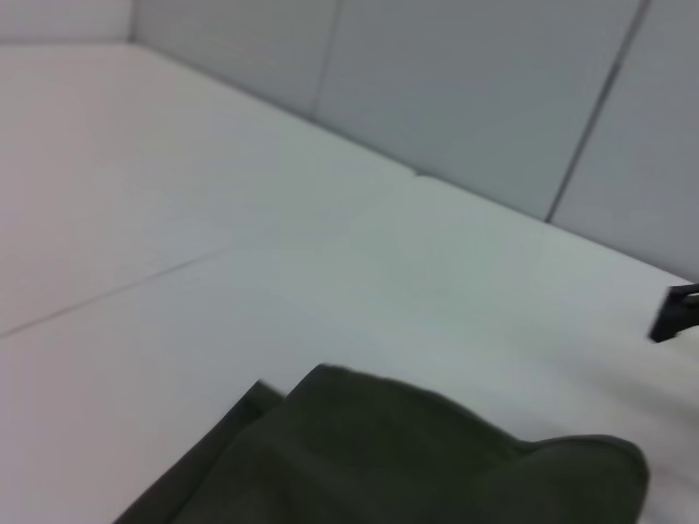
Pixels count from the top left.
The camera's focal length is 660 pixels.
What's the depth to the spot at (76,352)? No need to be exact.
Seen from the camera, the spot at (76,352) lies at a depth of 0.43 m.
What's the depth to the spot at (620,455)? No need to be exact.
Seen from the camera, the spot at (620,455) lies at a depth of 0.44 m.
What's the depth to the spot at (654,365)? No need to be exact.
Seen from the camera, the spot at (654,365) lies at a depth of 0.58 m.
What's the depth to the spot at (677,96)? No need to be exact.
Seen from the camera, the spot at (677,96) lies at a depth of 0.72 m.
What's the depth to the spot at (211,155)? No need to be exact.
Seen from the camera, the spot at (211,155) lies at a depth of 0.78 m.
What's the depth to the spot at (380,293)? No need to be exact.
Seen from the camera, the spot at (380,293) lies at a depth of 0.58 m.
